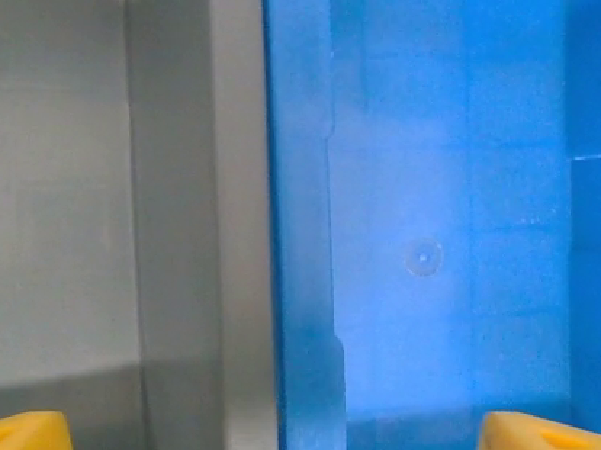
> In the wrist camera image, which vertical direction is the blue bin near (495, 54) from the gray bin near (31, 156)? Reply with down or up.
Up.
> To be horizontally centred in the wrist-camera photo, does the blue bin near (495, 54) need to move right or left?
Left.
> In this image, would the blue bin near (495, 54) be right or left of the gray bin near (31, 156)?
Right.
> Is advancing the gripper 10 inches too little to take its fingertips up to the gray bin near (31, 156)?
No.
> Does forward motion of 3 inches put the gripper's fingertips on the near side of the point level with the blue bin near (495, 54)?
Yes.
